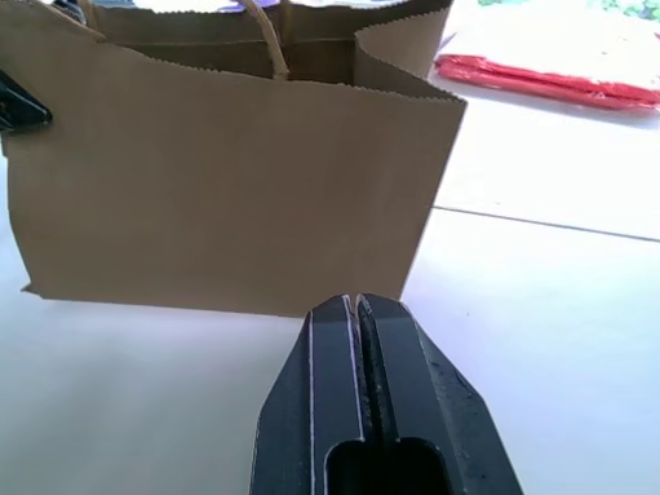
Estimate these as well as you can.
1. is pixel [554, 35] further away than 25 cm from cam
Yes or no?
yes
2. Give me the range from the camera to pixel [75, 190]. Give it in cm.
Its depth is about 22.6 cm.
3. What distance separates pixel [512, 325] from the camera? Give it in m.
Close to 0.283 m.
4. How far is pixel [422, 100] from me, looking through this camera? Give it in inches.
I'd estimate 6.8 in.
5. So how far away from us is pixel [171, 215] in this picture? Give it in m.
It's about 0.214 m away.
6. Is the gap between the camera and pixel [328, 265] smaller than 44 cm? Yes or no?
yes
